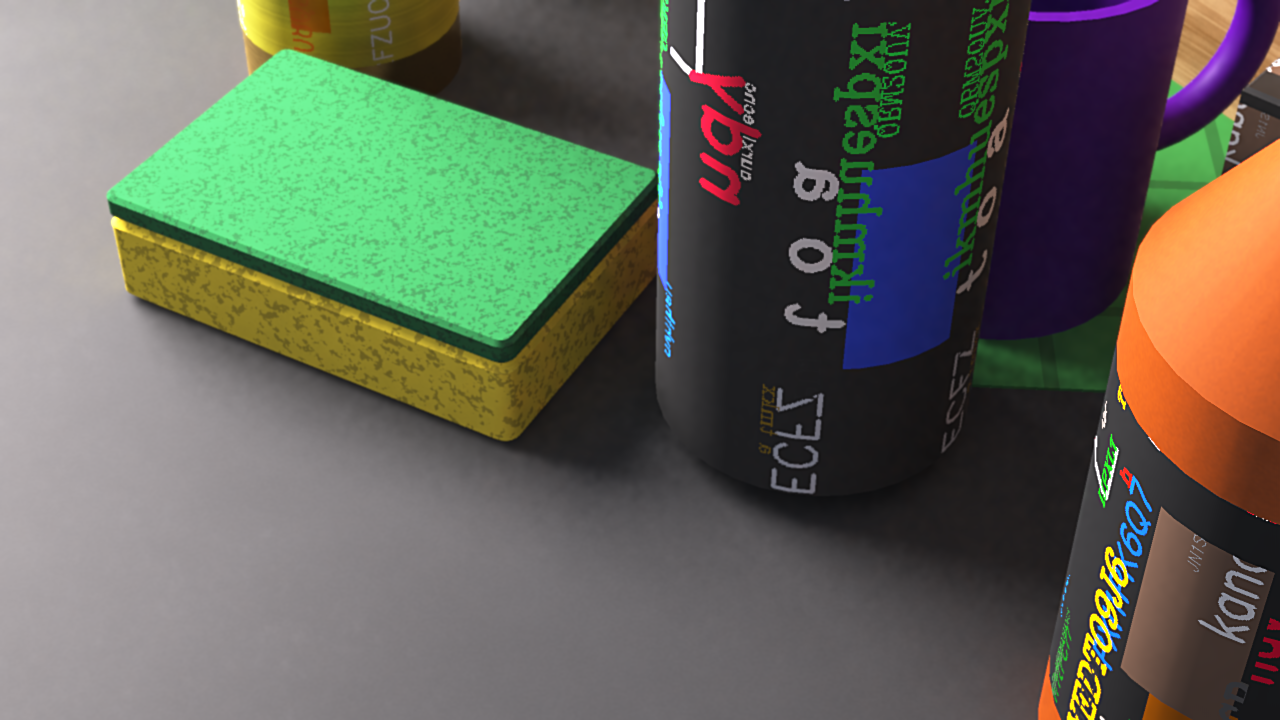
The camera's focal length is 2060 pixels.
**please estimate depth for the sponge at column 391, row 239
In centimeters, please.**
41.8 centimeters

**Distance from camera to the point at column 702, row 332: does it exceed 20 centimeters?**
Yes

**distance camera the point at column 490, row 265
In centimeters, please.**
41.2 centimeters

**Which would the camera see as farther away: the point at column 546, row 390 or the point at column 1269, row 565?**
The point at column 546, row 390

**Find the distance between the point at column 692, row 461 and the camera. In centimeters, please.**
41.1 centimeters

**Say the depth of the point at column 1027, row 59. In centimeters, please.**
39.0 centimeters

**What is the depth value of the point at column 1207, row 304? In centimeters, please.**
28.0 centimeters

